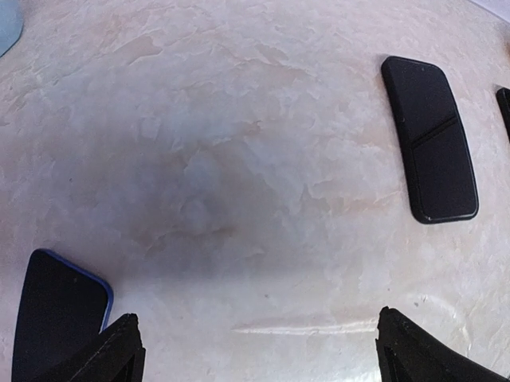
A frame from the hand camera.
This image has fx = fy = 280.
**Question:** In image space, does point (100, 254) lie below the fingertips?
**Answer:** Nope

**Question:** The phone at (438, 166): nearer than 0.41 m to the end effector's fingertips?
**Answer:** Yep

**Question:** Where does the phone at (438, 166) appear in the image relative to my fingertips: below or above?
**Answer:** Above

